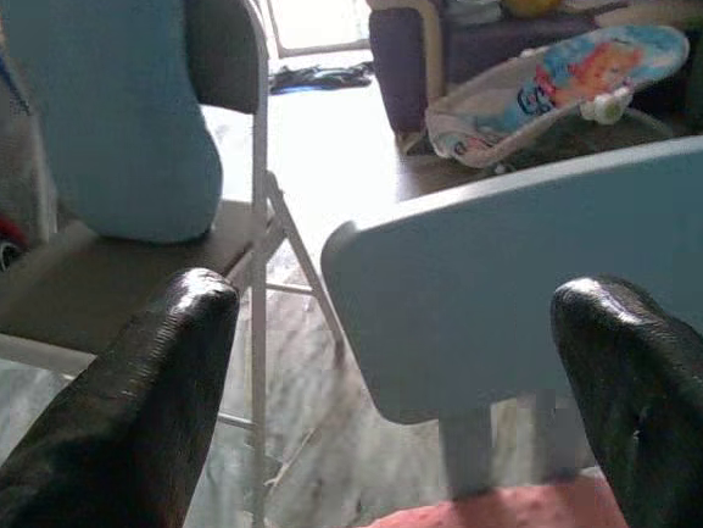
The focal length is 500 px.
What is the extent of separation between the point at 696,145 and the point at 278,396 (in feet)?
2.730

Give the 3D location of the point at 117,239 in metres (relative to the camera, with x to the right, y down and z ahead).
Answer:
(-0.367, -0.038, 0.787)

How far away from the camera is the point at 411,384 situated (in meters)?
0.378

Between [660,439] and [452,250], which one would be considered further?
[452,250]

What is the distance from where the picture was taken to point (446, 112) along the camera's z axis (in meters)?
1.388

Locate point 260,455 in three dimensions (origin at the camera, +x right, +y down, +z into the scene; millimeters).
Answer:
(-138, 291, 752)

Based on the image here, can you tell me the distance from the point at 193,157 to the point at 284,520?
592 mm

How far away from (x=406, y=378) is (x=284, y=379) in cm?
68.0

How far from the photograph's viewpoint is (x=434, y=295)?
348 millimetres

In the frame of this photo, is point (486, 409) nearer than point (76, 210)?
Yes

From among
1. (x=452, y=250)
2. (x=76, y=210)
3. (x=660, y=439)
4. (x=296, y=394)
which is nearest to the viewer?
(x=660, y=439)

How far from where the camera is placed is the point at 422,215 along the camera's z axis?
0.326 m

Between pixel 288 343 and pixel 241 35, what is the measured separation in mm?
647

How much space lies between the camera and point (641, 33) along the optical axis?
4.251 feet

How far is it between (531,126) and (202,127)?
799 mm

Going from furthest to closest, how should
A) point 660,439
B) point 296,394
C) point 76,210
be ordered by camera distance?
point 296,394 → point 76,210 → point 660,439

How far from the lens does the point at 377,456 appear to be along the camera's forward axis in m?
0.877

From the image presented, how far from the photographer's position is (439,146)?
1.299 m

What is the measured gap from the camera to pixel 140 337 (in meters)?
0.073

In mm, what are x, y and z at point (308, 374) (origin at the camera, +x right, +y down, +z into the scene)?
(-87, 227, 1016)

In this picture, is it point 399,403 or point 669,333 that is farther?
point 399,403

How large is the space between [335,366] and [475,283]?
713mm

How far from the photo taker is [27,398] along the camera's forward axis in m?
1.079
